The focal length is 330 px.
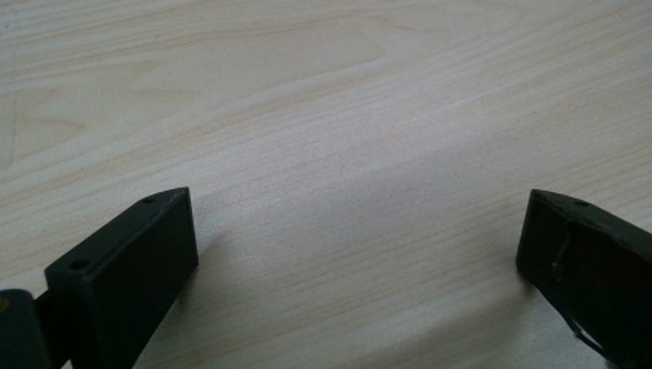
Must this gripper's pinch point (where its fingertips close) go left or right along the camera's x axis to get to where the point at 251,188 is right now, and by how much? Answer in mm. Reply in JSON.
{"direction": "left", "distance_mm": 38}

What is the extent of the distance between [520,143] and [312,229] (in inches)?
3.53

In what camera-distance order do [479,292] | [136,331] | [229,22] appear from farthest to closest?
1. [229,22]
2. [479,292]
3. [136,331]

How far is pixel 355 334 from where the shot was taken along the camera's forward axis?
0.109 metres

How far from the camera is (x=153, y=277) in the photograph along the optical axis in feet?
0.239

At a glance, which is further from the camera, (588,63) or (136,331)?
(588,63)

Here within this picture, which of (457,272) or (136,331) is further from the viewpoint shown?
(457,272)

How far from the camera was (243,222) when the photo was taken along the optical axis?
0.396 ft

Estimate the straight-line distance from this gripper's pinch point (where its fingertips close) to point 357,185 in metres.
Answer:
0.014

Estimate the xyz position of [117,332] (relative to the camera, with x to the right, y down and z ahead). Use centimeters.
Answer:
(-3.9, 2.8, 6.2)

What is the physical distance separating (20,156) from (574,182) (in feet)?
0.706

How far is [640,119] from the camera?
13.6 centimetres

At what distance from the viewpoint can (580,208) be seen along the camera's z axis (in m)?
0.080

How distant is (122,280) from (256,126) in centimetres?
8.3

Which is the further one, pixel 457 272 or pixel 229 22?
pixel 229 22

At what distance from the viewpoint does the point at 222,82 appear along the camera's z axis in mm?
144

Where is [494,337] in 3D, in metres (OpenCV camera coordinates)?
(0.057, 0.052, 0.111)

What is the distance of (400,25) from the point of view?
15.7 centimetres

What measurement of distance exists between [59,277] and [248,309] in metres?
0.065

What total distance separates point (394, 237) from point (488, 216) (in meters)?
0.036

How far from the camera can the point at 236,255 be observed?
0.118m

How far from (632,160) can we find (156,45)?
207mm

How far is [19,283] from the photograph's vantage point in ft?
0.371

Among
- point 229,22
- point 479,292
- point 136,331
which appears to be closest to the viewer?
point 136,331

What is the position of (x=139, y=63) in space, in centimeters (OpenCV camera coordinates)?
(-8.4, -5.4, 14.9)

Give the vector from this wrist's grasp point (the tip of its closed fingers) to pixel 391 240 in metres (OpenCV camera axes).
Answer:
(0.013, 0.014, 0.006)

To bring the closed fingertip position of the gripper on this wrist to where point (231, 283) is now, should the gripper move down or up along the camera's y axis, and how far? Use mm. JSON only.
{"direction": "down", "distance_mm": 28}
